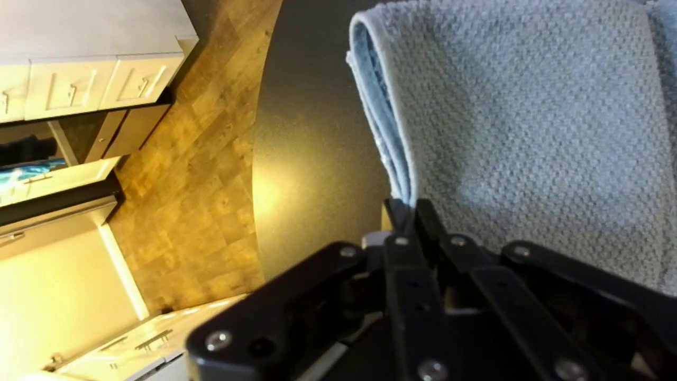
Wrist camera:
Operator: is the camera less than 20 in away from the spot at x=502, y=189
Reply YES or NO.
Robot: YES
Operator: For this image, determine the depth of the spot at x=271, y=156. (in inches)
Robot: 20.9 in
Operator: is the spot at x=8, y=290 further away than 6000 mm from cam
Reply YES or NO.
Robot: NO
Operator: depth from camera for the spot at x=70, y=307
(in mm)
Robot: 3053 mm
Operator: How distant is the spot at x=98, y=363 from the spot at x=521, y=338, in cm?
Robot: 219.8 cm
